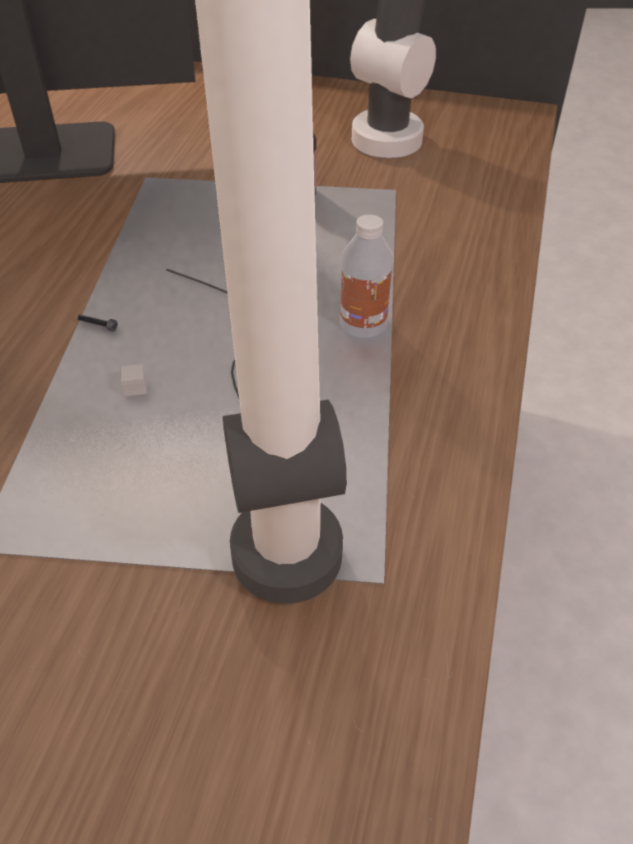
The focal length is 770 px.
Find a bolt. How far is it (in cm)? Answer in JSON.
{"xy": [108, 324], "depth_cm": 94.8}
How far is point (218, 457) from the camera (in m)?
0.820
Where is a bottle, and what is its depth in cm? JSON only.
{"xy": [366, 279], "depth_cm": 89.0}
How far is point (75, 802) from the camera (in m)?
0.588
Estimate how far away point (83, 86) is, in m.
1.192
